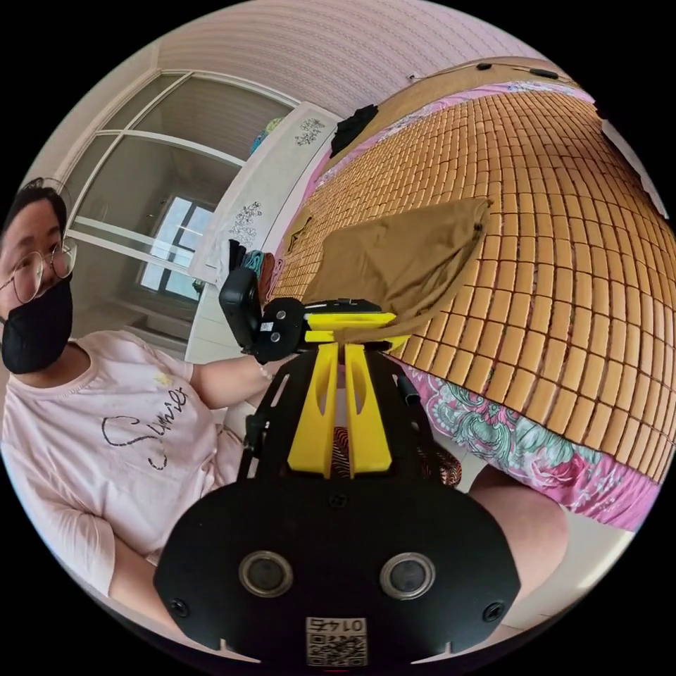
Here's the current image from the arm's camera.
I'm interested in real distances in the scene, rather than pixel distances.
Q1. Measure the spot at (x=445, y=259) to the spot at (x=491, y=448), straight line. Roughly is fine.
A1. Roughly 26 centimeters.

Q2. So how far away from us is the spot at (x=445, y=259) in this picture? Roughly is fine.
A2. Roughly 26 centimeters.

Q3. Which sits further from the lens, the spot at (x=353, y=228) or the spot at (x=511, y=310)?
A3. The spot at (x=353, y=228).

Q4. depth from camera for the spot at (x=426, y=228)
Roughly is fine.
A4. Roughly 30 centimeters.

Q5. What's the camera's distance to the spot at (x=239, y=225)? Roughly is fine.
A5. Roughly 119 centimeters.

Q6. Is the gap between the camera and the spot at (x=405, y=255) smaller than 70 centimeters? Answer yes or no.
A6. Yes.

